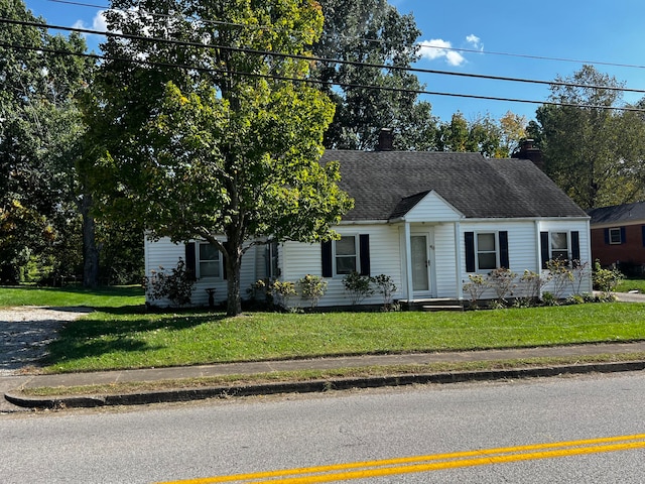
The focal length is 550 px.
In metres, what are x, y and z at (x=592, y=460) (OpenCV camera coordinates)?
(2.50, 2.02, 5.09)

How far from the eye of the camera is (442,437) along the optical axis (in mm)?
5930

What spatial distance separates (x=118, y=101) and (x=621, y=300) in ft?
58.1

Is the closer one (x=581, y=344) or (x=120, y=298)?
(x=581, y=344)

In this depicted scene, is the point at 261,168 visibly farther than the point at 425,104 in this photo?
No

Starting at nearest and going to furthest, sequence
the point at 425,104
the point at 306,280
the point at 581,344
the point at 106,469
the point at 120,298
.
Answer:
the point at 106,469, the point at 581,344, the point at 306,280, the point at 120,298, the point at 425,104

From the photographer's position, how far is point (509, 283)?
19047 millimetres

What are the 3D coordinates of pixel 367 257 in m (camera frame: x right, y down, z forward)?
(1.51, 0.53, 18.45)

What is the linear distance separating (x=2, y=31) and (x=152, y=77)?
20.8 meters

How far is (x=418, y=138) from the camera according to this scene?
37344 mm

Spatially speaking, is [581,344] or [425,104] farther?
[425,104]

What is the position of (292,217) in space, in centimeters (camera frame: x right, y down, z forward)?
(-74, -61, 1358)

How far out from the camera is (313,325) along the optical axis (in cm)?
1366

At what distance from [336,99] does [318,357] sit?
27.0 metres

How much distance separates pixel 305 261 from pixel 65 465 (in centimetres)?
1301

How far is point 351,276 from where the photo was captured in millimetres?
17844

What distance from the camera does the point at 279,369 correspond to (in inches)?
372

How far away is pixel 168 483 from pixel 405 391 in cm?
456

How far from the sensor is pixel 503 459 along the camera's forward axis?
17.0 ft

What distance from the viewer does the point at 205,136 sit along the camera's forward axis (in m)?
11.7

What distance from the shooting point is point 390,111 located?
3575 centimetres

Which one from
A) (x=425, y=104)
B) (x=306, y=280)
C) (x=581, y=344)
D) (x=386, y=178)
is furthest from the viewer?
(x=425, y=104)

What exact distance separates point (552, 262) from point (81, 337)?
15.6 metres
